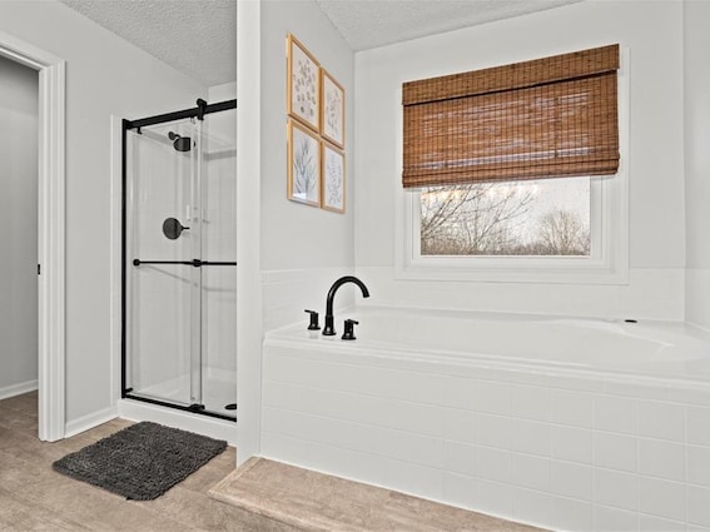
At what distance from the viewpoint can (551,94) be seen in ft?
7.79

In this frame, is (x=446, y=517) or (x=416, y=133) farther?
(x=416, y=133)

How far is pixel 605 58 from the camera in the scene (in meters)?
2.26

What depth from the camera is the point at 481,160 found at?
8.26 feet

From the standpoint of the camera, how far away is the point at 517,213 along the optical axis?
2583mm

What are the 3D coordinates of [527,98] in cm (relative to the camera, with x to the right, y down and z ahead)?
(100, -97, 243)

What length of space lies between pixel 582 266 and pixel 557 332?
1.54 feet

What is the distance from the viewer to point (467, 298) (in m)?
2.62

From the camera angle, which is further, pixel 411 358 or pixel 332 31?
pixel 332 31

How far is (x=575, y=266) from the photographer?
2.41 m

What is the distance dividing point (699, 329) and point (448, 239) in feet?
4.41

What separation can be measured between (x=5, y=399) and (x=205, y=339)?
1521mm

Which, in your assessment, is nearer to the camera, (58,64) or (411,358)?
(411,358)

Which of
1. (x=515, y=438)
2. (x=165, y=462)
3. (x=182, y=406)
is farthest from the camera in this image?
(x=182, y=406)

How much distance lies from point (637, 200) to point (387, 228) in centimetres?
143

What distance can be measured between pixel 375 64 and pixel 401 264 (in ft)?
4.53

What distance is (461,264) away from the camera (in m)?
2.68

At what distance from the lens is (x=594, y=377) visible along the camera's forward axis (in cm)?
118

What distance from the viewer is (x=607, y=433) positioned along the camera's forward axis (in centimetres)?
115

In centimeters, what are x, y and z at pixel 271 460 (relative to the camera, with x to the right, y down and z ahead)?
(-32, 74, 158)

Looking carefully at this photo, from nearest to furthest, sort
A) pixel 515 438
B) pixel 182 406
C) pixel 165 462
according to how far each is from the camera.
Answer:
pixel 515 438, pixel 165 462, pixel 182 406

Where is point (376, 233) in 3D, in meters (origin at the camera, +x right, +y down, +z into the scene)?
(0.14, -0.22, 2.85)

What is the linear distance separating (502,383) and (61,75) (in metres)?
2.80
